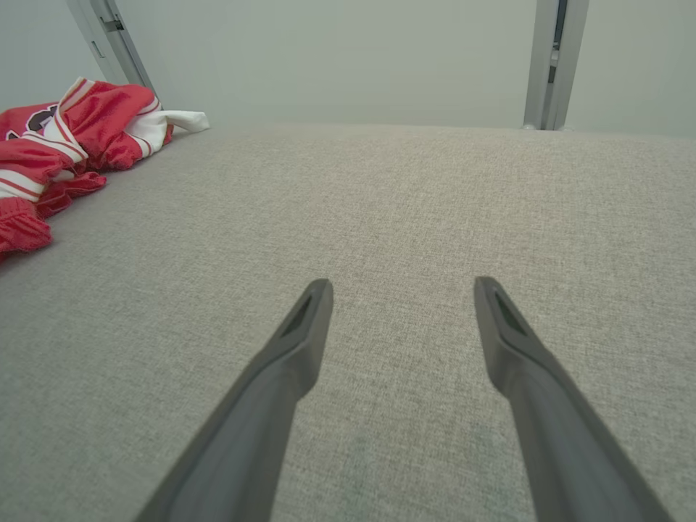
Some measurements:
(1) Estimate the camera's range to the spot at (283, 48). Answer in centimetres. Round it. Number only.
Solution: 79
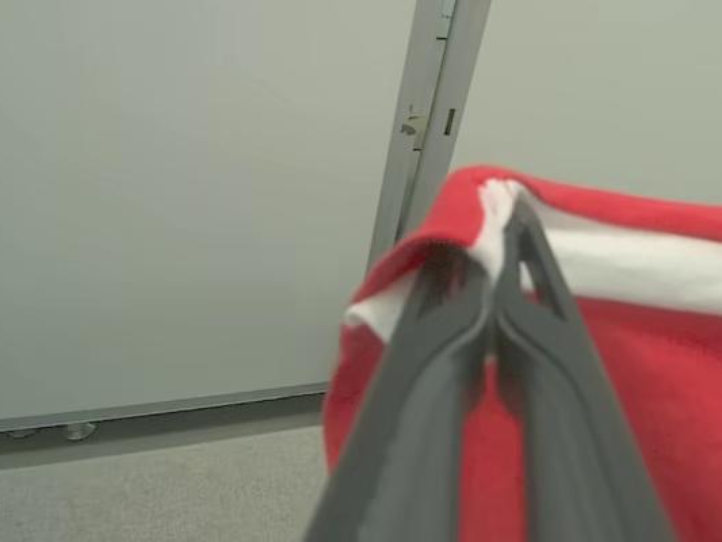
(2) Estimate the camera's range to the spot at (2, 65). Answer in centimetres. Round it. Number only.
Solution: 61
